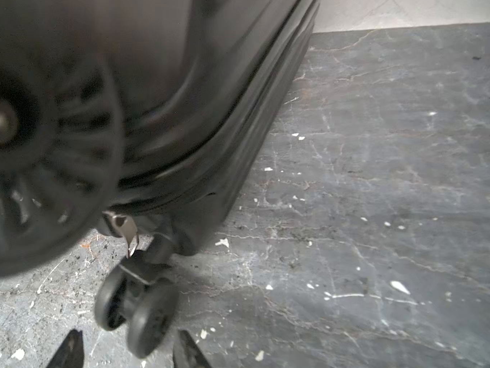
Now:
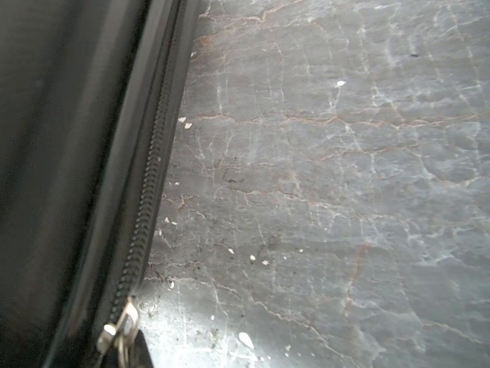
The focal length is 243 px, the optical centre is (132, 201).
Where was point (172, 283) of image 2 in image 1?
[309, 242]
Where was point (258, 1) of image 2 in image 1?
[344, 70]
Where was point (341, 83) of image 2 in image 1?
[433, 113]
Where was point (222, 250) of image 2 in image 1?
[354, 218]
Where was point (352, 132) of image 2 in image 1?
[455, 142]
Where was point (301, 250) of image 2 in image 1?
[435, 218]
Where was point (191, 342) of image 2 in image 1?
[340, 288]
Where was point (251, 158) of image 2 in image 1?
[365, 157]
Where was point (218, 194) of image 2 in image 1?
[340, 180]
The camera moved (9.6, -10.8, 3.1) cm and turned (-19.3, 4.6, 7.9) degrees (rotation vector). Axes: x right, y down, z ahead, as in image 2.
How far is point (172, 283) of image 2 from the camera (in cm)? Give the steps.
Same point in image 1: (309, 242)
Lens distortion: small
With the camera's turn undone = (309, 242) rotated by (19.3, -4.6, -7.9) degrees = (281, 137)
Parallax in y = 137 - 283 = -146 px
Pixels from centre = 137 - 201 = -64 px
Depth = (focal length * move down - pixels from centre * move ahead) / parallax = (243 * (-10.8) - (-64) * 3.1) / (-146) = (-2624.4 - (-198.4)) / (-146) = -2426 / (-146) = 16.6 cm
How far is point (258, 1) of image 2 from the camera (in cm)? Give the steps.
Same point in image 1: (344, 70)
Lens distortion: small, but non-square pixels can throw off triangulation
Estimated depth ~ 20.7 cm
